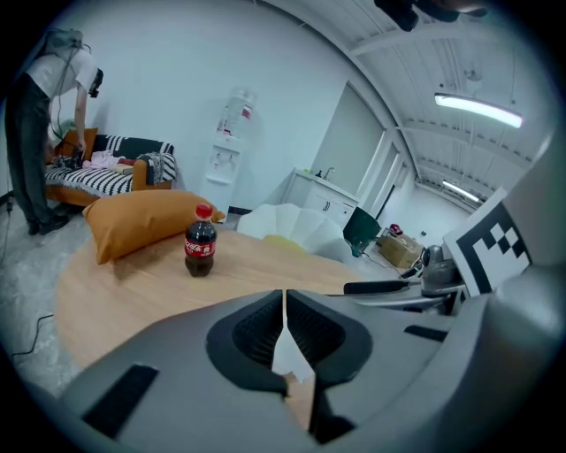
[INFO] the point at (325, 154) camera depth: 5.9 feet
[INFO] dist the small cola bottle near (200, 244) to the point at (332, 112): 7.0 feet
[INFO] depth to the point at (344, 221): 6.2 feet
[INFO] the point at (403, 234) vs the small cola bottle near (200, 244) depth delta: 7.4 feet
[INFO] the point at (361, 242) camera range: 6.3 feet
